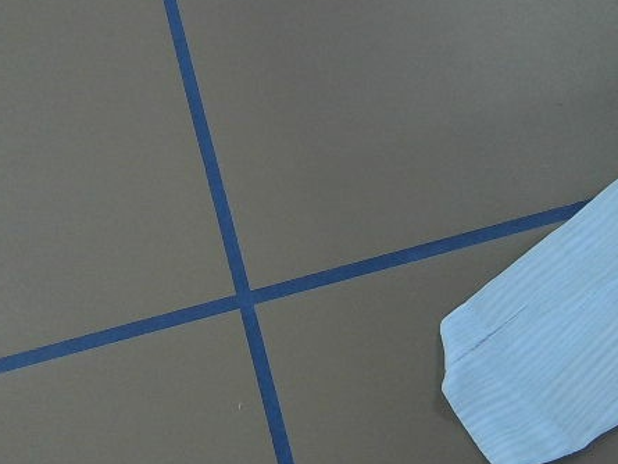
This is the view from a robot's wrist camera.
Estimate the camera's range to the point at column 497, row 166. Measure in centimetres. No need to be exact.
47 centimetres, roughly.
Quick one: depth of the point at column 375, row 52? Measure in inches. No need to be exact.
20 inches or so.
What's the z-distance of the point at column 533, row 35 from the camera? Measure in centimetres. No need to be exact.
Estimated at 50 centimetres.
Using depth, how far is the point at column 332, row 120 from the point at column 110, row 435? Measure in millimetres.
Estimated: 267 millimetres.
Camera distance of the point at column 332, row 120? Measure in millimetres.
The depth is 479 millimetres.
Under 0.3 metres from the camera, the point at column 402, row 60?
No.
